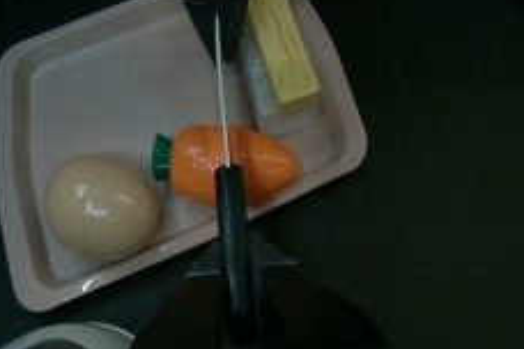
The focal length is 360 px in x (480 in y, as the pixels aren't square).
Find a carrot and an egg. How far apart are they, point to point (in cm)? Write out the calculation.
Carrot: pixel (191, 161), depth ≈ 20.6 cm
Egg: pixel (97, 207), depth ≈ 19.2 cm
Offset in the image plane ≈ 5.3 cm
Depth offset = 20.6 - 19.2 = 1.4 cm
Distance = sqrt(offset in the image plane^2 + depth offset^2) = sqrt(5.3^2 + 1.4^2) = 5.5 cm
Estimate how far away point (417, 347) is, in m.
0.206
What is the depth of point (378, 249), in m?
0.222
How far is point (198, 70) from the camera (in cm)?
26.0
